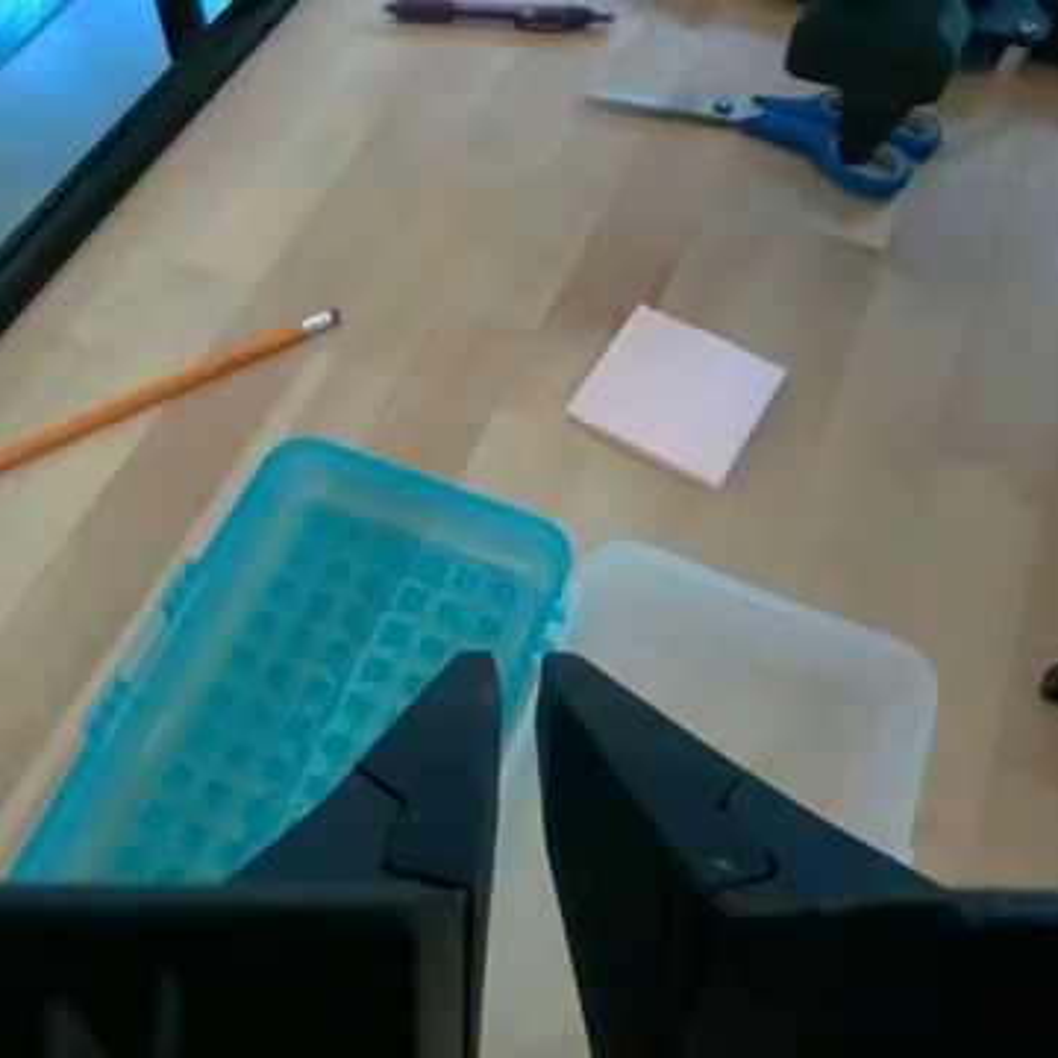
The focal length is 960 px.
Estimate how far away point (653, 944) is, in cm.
6.6
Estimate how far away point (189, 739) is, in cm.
36.4
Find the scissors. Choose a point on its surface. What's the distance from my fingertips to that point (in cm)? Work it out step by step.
Where the fingertips would meet: at (516, 706), depth ≈ 11.0 cm
Scissors: at (783, 119), depth ≈ 52.3 cm
Ahead = object depth - fingertip depth = 52.3 - 11.0 = 41.3 cm
Right of the fingertips ≈ 18.6 cm
Down from the fingertips ≈ -25.2 cm
Total distance = √(ahead² + right² + down²) = √(41.3² + 18.6² + (-25.2)²) = 51.8 cm
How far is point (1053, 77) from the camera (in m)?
0.549
